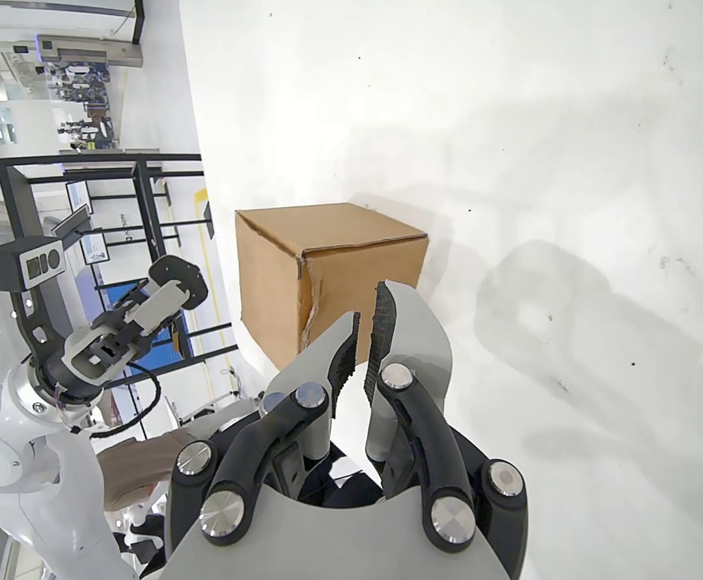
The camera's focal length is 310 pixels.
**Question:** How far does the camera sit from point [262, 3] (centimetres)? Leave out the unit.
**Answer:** 27.2

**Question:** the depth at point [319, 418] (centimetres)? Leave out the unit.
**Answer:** 7.6

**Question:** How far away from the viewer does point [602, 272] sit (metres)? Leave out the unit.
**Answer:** 0.115

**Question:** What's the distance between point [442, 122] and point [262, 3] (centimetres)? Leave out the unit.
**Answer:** 23.8

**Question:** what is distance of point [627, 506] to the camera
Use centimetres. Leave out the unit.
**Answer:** 11.8

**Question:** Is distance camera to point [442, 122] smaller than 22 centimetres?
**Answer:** yes

